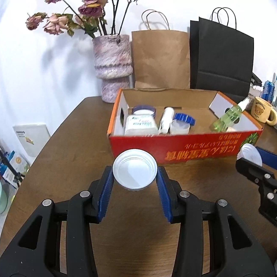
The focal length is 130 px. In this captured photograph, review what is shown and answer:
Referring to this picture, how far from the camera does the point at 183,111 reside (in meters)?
0.384

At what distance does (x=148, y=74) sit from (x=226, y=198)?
42.8 cm

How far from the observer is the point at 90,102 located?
457 mm

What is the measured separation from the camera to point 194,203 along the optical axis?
66mm

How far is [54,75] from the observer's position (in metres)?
0.466

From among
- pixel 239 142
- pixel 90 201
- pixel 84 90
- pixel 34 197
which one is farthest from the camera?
pixel 84 90

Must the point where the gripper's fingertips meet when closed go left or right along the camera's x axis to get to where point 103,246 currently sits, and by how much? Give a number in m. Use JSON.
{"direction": "left", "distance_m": 0.039}

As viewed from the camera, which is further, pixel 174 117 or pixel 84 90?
pixel 84 90

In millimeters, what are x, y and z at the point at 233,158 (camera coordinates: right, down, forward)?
(203, 44, 226)

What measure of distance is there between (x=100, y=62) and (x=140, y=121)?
246 millimetres

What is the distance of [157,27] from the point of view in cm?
35.0

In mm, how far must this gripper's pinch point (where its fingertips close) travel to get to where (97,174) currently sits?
109

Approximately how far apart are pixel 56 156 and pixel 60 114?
18.02 inches

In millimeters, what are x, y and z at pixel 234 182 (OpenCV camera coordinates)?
(176, 81, 182)

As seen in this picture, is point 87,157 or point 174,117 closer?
point 87,157

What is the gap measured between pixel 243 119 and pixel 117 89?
1.280 feet

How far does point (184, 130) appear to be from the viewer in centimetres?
26.7

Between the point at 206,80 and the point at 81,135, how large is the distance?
0.417 metres

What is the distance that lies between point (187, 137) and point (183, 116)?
0.386ft

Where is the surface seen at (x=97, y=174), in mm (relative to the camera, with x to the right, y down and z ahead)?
(-71, 63, 213)

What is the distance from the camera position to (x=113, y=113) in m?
0.234

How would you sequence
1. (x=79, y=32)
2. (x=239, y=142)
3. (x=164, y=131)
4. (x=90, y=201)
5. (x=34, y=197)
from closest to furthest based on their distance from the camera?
(x=90, y=201)
(x=34, y=197)
(x=239, y=142)
(x=164, y=131)
(x=79, y=32)

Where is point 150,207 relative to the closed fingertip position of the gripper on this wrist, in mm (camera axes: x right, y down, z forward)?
(22, 66, 36)

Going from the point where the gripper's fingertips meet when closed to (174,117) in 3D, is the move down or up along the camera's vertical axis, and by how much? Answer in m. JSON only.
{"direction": "up", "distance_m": 0.082}

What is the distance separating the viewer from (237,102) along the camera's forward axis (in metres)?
0.392

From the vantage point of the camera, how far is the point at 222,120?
275 millimetres

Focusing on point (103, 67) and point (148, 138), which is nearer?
point (148, 138)
